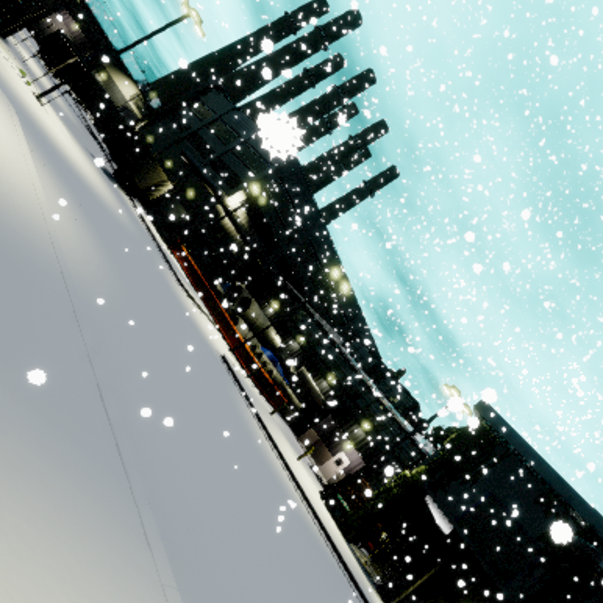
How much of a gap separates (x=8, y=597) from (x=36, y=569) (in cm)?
47

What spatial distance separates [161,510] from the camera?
8208 millimetres

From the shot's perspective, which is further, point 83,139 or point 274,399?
point 83,139

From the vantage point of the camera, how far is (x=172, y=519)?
832 centimetres

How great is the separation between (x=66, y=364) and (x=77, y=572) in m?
4.00

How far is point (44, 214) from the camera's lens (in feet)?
44.5

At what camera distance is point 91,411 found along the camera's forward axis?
25.5 feet

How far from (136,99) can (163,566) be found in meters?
92.4

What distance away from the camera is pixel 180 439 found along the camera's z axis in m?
11.9

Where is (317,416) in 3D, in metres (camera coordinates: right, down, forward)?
(1.54, 9.95, 42.01)

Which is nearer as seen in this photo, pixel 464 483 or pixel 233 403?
pixel 233 403

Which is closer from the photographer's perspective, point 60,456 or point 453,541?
point 60,456

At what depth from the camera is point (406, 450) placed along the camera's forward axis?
36971 millimetres

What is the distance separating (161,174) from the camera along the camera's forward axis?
47.8m

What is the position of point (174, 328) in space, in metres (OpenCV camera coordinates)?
(-5.22, 1.31, 22.15)

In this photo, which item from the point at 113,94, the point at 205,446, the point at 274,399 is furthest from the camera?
the point at 113,94

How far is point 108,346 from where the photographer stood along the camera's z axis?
39.2 feet

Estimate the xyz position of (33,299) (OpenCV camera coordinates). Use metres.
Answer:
(-4.28, 0.05, 8.94)

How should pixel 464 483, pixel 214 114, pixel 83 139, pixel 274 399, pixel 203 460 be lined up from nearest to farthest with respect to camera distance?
pixel 203 460
pixel 464 483
pixel 274 399
pixel 83 139
pixel 214 114

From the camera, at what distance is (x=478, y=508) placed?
23.8 m

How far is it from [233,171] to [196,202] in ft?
16.7

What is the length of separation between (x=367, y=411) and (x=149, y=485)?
3376 cm

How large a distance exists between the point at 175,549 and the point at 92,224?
640 inches
